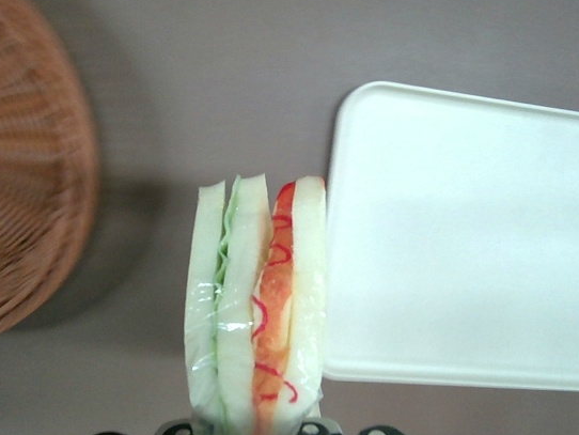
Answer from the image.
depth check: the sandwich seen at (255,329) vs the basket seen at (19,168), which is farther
The basket
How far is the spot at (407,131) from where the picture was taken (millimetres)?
343mm
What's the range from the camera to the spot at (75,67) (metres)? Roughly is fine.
0.32m
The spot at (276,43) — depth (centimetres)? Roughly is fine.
33cm
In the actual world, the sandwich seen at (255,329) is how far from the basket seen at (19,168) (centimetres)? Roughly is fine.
29cm
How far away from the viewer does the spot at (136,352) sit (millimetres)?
372mm
